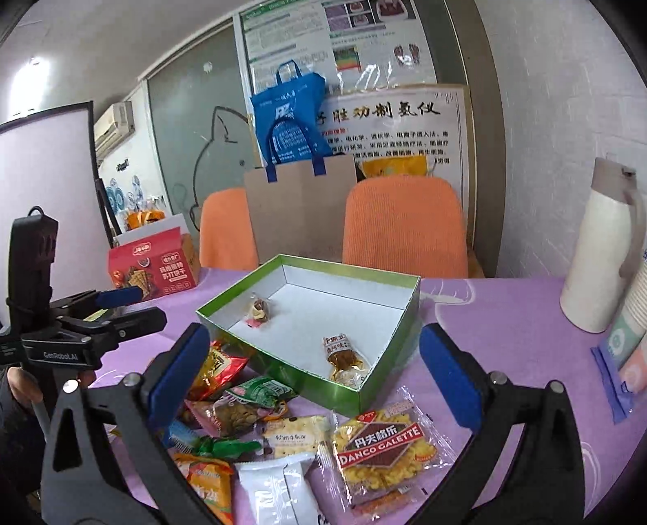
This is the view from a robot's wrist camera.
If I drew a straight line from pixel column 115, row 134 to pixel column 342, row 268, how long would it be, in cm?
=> 202.3cm
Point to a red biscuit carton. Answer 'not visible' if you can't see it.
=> column 153, row 271
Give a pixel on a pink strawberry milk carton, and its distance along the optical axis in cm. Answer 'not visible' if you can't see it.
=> not visible
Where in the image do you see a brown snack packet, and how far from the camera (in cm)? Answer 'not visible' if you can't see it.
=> column 345, row 358, 29.8cm
